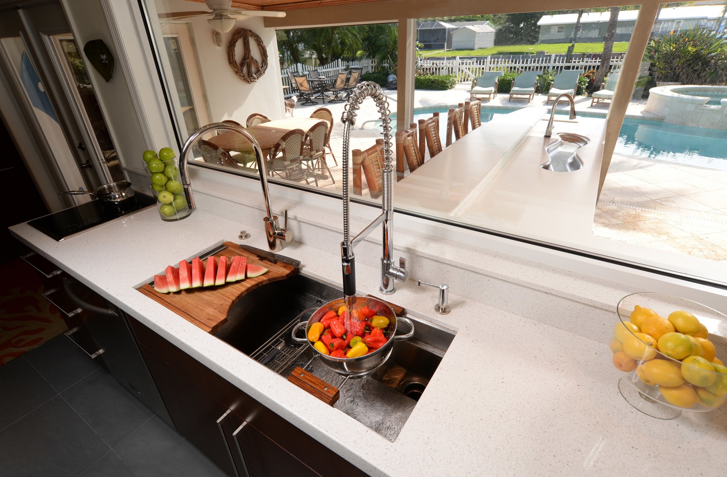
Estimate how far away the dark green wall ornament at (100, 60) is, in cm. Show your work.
Edge pixels: (86, 42), (112, 77)
True size ≈ 19.1 cm
Size in pixels = √((112 − 86)² + (77 − 42)²) = 44 px
Focal length ≈ 380 px
Distance = focal length × true size ÷ size in pixels = 380 × 19.1 ÷ 44 = 165.0 cm
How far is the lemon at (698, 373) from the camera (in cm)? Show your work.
Edge pixels: (681, 372), (715, 372)
True size ≈ 5.9 cm
Size in pixels = 715 − 681 = 34 px
Distance = focal length × true size ÷ size in pixels = 380 × 5.9 ÷ 34 = 65.9 cm
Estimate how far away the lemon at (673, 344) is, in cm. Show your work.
Edge pixels: (657, 345), (692, 345)
True size ≈ 6.4 cm
Size in pixels = 692 − 657 = 35 px
Distance = focal length × true size ÷ size in pixels = 380 × 6.4 ÷ 35 = 69.5 cm
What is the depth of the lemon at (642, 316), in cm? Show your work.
Edge pixels: (629, 319), (657, 314)
True size ≈ 5.8 cm
Size in pixels = √((657 − 629)² + (319 − 314)²) = 28 px
Distance = focal length × true size ÷ size in pixels = 380 × 5.8 ÷ 28 = 78.7 cm
